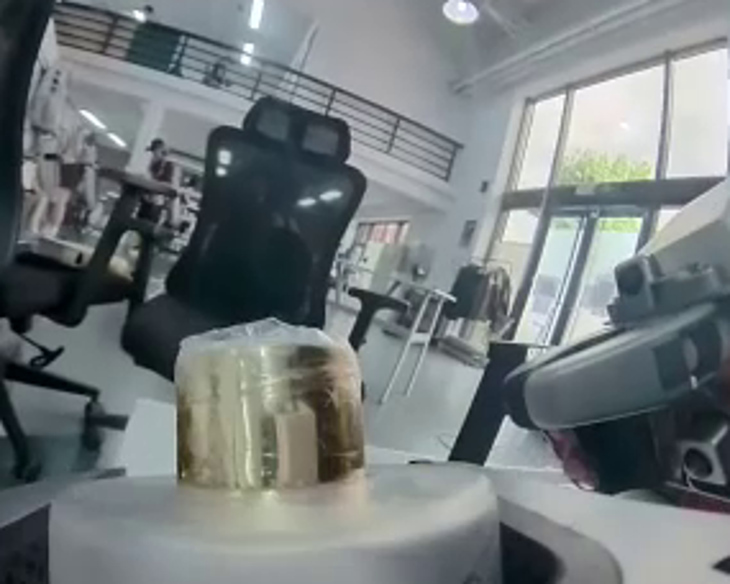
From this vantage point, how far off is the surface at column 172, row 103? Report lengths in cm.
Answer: About 466.8 centimetres.
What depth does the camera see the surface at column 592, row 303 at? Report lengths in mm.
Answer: It's 4381 millimetres away.
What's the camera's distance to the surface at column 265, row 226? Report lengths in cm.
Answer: I'd estimate 109.6 centimetres.
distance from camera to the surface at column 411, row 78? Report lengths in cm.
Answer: Approximately 583.8 centimetres.
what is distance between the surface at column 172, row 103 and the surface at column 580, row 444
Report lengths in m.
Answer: I get 5.946 metres.
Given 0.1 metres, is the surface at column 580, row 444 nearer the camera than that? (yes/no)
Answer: No
